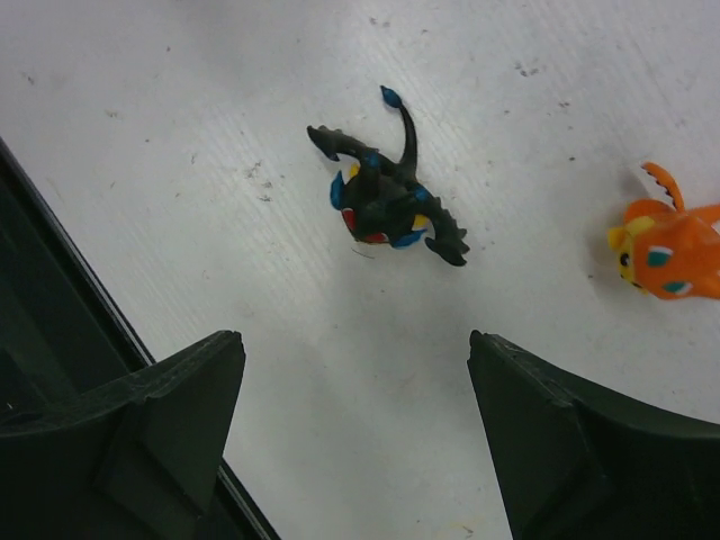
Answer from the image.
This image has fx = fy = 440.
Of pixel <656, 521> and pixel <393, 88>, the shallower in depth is pixel <656, 521>.
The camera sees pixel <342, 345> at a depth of 254 mm.
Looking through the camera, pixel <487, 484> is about 256 mm away.
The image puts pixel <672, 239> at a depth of 175 mm.
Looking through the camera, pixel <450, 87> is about 228 mm away.
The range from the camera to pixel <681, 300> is 231 mm.
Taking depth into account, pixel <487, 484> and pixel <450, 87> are 223 mm apart.
